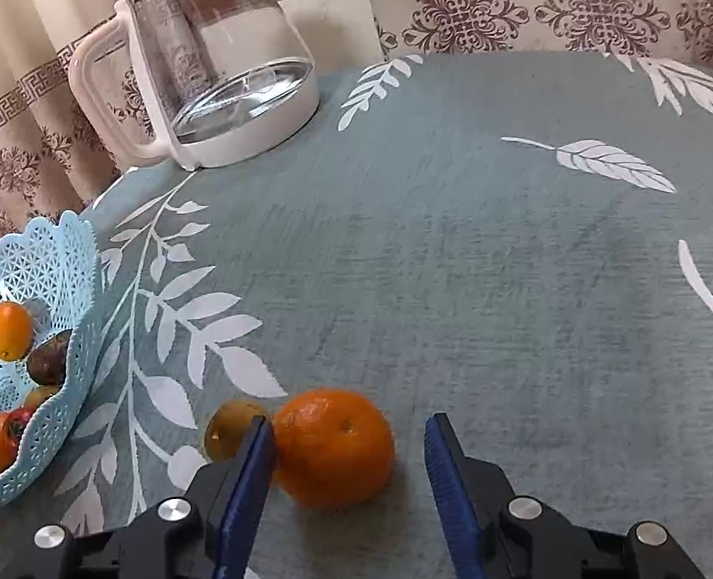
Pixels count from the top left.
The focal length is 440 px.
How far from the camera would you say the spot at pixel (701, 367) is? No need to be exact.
5 in
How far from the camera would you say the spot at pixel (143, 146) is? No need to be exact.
13 in
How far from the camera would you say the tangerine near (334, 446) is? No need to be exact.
5 in
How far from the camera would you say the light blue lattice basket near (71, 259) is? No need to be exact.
9 in
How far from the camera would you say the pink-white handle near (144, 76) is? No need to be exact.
12 in
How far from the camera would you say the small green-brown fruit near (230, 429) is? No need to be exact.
6 in
